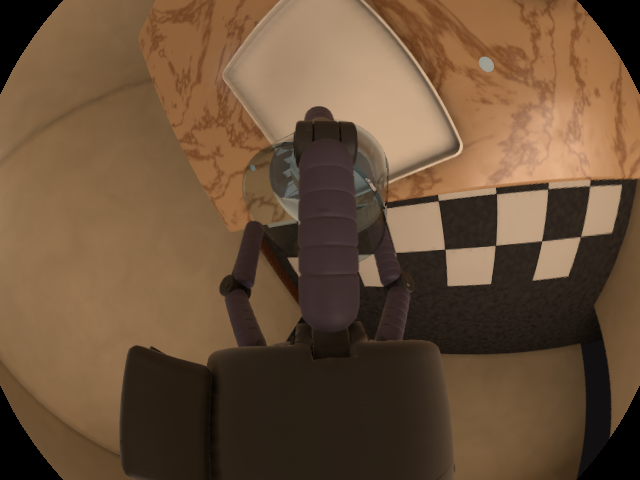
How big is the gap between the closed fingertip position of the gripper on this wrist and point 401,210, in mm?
1184

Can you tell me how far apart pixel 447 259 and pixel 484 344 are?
128.9 centimetres

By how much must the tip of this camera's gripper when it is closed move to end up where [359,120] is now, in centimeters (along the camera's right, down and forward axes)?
(6.6, -17.0, 17.3)

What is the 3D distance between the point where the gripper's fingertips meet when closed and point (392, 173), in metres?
0.255

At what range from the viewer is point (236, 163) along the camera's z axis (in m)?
0.489

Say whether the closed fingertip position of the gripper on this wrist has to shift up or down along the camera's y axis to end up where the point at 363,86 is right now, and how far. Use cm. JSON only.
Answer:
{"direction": "up", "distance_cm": 21.3}

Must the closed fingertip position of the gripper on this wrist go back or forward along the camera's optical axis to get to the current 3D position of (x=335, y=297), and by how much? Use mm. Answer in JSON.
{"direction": "back", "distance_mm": 88}

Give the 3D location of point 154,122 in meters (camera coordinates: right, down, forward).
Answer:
(-1.325, -0.941, 1.142)

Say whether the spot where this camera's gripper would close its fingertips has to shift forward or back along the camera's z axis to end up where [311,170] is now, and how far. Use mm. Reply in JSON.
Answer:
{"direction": "back", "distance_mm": 83}

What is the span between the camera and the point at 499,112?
0.620 ft

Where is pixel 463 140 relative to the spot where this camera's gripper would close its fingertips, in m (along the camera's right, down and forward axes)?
(0.221, -0.128, 0.118)

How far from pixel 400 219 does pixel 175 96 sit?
1.269 m

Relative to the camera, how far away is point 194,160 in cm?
55.9

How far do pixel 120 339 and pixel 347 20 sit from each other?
6.108 feet

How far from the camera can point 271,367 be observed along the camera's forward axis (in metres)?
0.036

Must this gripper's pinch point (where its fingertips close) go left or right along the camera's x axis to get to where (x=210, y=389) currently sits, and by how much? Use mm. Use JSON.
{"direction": "left", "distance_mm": 23}

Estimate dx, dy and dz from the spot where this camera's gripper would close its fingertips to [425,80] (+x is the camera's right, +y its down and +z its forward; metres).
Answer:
(0.150, -0.200, 0.083)

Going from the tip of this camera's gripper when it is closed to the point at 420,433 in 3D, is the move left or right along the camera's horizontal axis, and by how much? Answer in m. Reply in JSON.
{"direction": "right", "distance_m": 0.023}

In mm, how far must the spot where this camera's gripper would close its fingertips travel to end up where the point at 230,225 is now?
625

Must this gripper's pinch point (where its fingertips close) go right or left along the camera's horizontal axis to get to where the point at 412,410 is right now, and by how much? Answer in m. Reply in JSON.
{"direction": "right", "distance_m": 0.021}
